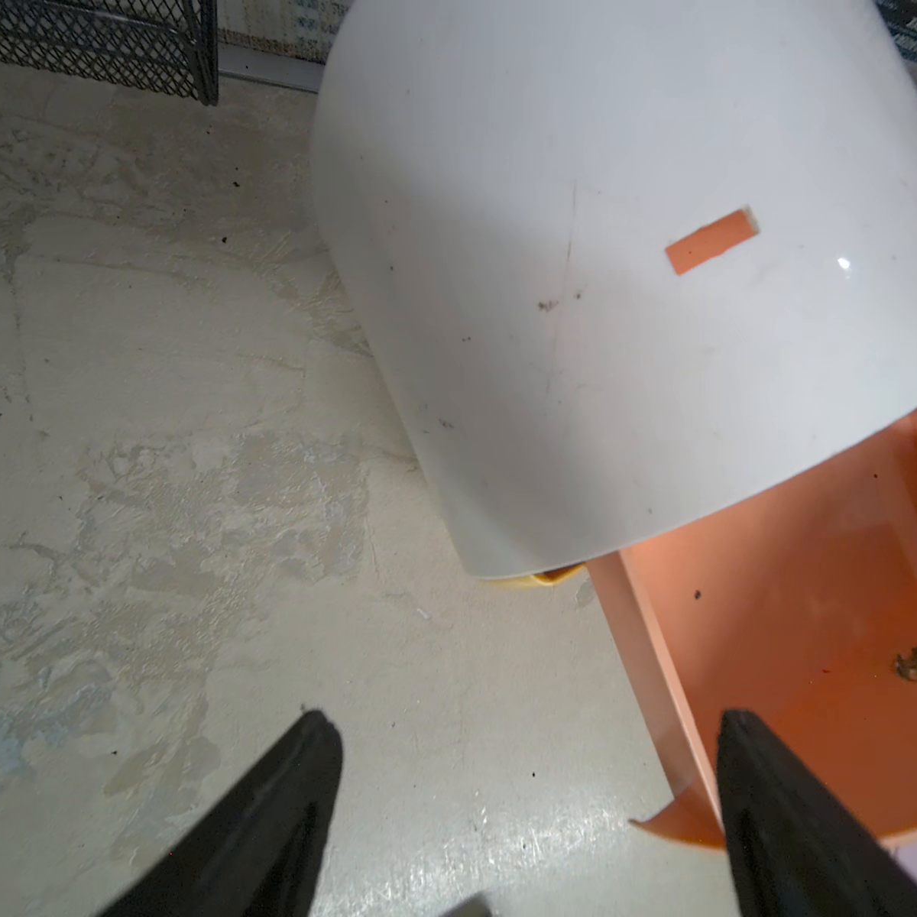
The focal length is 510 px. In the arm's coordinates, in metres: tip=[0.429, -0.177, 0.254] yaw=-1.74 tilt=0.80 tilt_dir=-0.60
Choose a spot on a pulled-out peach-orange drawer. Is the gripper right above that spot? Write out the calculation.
Pulled-out peach-orange drawer: at (774, 609)
Going straight down, the gripper lands at: (380, 629)
Gap right in the picture ≈ 0.121 m
Gap up in the picture ≈ 0.015 m
Picture right, in the arm's axes = (cos(yaw), sin(yaw)) = (cos(-1.74), sin(-1.74)) = (-0.168, -0.986)
Picture up, in the arm's axes = (-sin(yaw), cos(yaw)) = (0.986, -0.168)
Move = gap right · picture right + gap up · picture up = 0.121 · (-0.168, -0.986) + 0.015 · (0.986, -0.168) = (-0.006, -0.122) m
New position = tip + move = (0.429, -0.177) + (-0.006, -0.122) = (0.423, -0.299) m
Distance to move = √((-0.006)² + (-0.122)²) = 0.122 m
Lined up (within 0.02 m)? 0.122 ≥ 0.02, so no
